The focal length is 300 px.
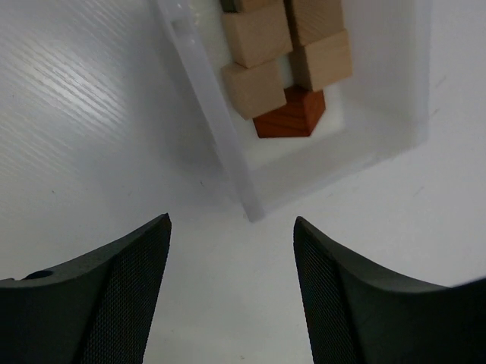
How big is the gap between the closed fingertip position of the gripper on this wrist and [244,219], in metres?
0.123

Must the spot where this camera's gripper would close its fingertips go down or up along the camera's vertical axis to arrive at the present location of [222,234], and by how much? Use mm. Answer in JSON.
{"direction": "down", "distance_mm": 29}

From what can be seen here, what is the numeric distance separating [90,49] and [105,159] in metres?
0.073

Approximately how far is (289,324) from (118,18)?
1.203 ft

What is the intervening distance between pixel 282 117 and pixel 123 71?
108 millimetres

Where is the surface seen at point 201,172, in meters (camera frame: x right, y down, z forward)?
(-0.032, -0.009, 0.236)

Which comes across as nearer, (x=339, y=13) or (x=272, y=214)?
(x=339, y=13)

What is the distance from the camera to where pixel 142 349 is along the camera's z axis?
0.110 metres

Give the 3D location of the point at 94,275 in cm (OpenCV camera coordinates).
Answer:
(-3.8, 2.4, 7.5)

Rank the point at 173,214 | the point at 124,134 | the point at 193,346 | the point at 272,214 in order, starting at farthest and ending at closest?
the point at 193,346
the point at 272,214
the point at 173,214
the point at 124,134

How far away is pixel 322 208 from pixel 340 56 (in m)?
0.149

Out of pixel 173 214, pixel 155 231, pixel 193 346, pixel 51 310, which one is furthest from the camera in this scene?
pixel 193 346

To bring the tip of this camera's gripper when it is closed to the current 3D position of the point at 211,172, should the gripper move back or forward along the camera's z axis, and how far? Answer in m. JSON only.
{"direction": "forward", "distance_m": 0.089}

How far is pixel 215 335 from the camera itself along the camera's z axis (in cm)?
34.6

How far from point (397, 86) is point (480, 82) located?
8.9cm

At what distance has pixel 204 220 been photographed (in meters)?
0.260

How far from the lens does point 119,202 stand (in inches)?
9.06

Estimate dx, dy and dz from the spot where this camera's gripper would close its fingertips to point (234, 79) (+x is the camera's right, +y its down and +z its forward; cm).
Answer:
(0.2, -7.9, 2.4)

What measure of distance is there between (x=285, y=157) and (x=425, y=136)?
0.144m

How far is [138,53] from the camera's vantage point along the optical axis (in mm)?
184

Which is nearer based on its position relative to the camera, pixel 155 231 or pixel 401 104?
pixel 155 231

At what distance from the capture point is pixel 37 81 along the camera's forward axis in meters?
0.177

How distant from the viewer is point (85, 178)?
0.214 m

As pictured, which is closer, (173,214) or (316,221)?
(173,214)

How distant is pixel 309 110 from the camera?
20.1 cm

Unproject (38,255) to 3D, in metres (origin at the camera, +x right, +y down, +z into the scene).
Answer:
(-0.162, 0.058, 0.234)

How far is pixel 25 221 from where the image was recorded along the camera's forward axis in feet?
0.714
